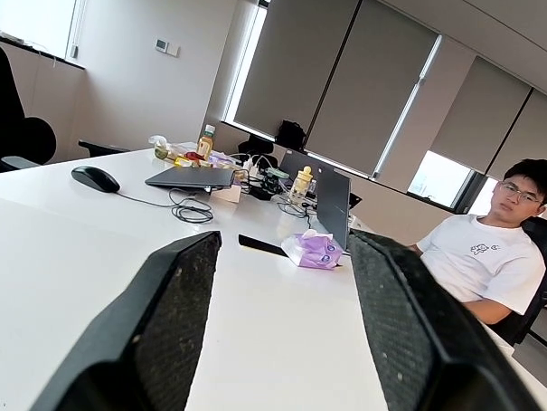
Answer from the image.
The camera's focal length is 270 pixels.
What's the camera depth reading for the point at (503, 255)?
=> 1.034 metres.
What's the camera depth reading for the point at (515, 290)?
=> 0.952 metres.
What's the camera depth reading for the point at (230, 387)?
=> 0.271 metres.
What's the camera depth reading for the point at (520, 263)?
=> 0.985 metres.
